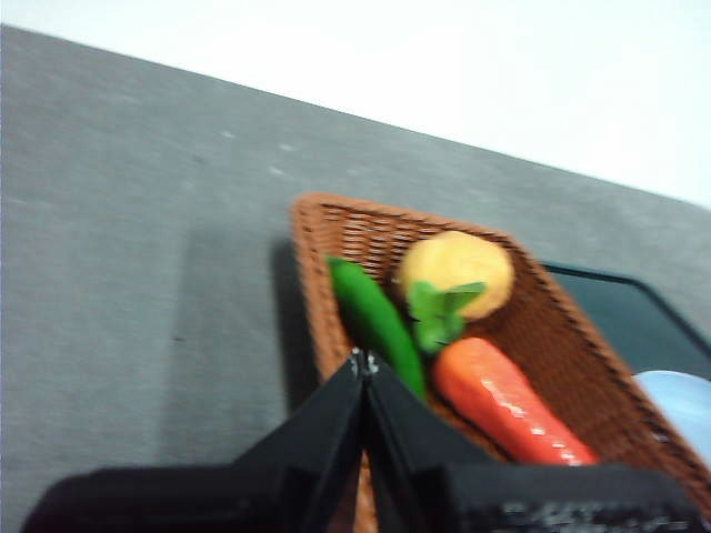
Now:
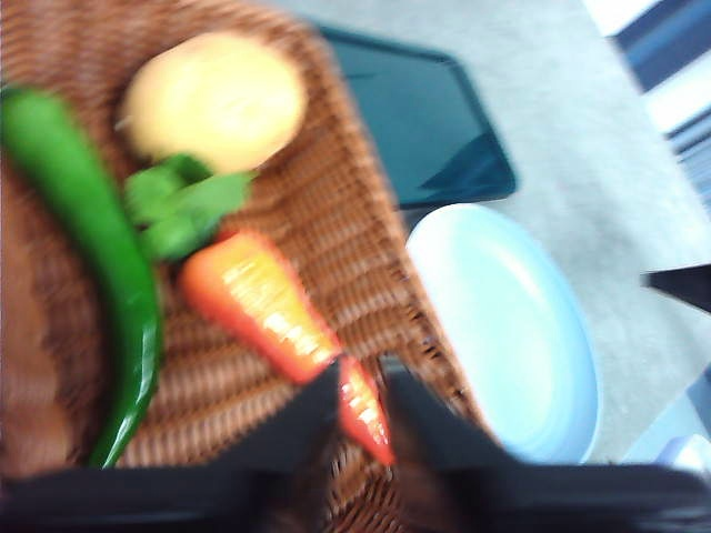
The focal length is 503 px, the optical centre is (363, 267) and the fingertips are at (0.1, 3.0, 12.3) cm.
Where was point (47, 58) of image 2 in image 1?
[350, 251]
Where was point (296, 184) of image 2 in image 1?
[513, 334]
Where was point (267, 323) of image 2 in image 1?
[503, 401]
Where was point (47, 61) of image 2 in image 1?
[350, 253]
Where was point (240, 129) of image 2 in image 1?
[473, 274]
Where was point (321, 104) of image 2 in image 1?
[527, 274]
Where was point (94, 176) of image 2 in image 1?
[382, 298]
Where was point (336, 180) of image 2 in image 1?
[547, 322]
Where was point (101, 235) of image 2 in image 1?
[385, 328]
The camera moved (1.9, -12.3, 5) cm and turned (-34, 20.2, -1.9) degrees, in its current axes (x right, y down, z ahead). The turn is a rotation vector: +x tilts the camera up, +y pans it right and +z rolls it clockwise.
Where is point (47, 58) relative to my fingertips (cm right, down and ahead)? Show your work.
In image 1: (350, 251)
Lens distortion: small
Corrected for the turn = (350, 251) rotated by (34, -20.2, 1.9) degrees = (136, -123)
Disparity in y = -123 - 58 = -181 px
Pixels from centre = -123 - 267 = -390 px
Depth = (focal length * move down - pixels from centre * move ahead) / disparity = (503 * (-12.3) - (-390) * 5) / (-181) = (-6186.9 - (-1950)) / (-181) = -4236.9 / (-181) = 23.4 cm
Right of the camera = (x - centre x) * depth / focal length = (47 - 363) * 23.4 / 503 = -14.7 cm
Down from the camera = (y - centre y) * depth / focal length = (58 - 267) * 23.4 / 503 = -9.7 cm
Offset = (right, down, depth) - fingertips = (-14.7, -9.7, 23.4) - (0.1, 3.0, 12.3) = (-14.8, -12.7, 11.1) cm
If I closed now, would that point be between the fingertips? no
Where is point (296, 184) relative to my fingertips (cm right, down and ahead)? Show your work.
In image 1: (513, 334)
Lens distortion: small
Corrected for the turn = (513, 334) rotated by (34, -20.2, 1.9) degrees = (335, 20)
Disparity in y = 20 - 184 = -164 px
Pixels from centre = 20 - 267 = -247 px
Depth = (focal length * move down - pixels from centre * move ahead) / disparity = (503 * (-12.3) - (-247) * 5) / (-164) = (-6186.9 - (-1235)) / (-164) = -4951.9 / (-164) = 30.2 cm
Right of the camera = (x - centre x) * depth / focal length = (296 - 363) * 30.2 / 503 = -4.0 cm
Down from the camera = (y - centre y) * depth / focal length = (184 - 267) * 30.2 / 503 = -5.0 cm
Offset = (right, down, depth) - fingertips = (-4.0, -5.0, 30.2) - (0.1, 3.0, 12.3) = (-4.1, -8.0, 17.9) cm
If I closed now, would that point be between the fingertips? no
